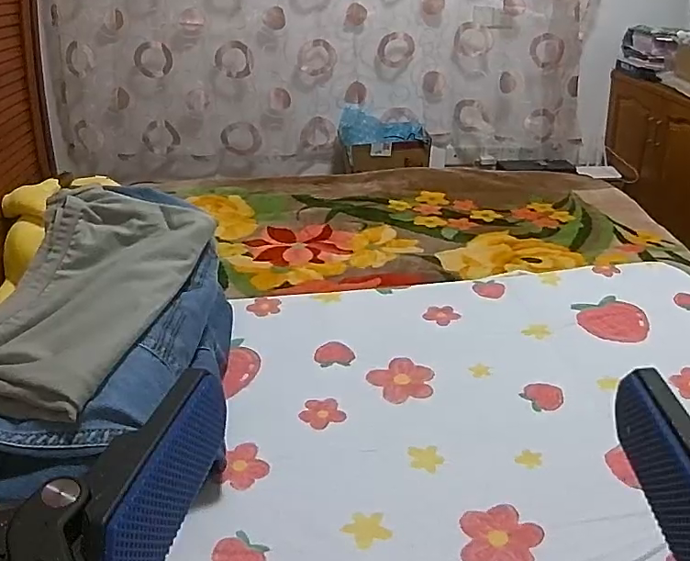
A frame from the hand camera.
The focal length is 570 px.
Q: Depth to the spot at column 485, row 308, please. In centimetres, please. Just the number.
A: 52.8
Q: depth of the spot at column 403, row 313
In centimetres, please. Just the number.
A: 52.6
Q: the spot at column 356, row 131 or the spot at column 76, row 473 nearer to camera
A: spot at column 76, row 473
Q: Say which is nearer to the lens: the spot at column 220, row 143 or the spot at column 30, row 97.
A: spot at column 30, row 97
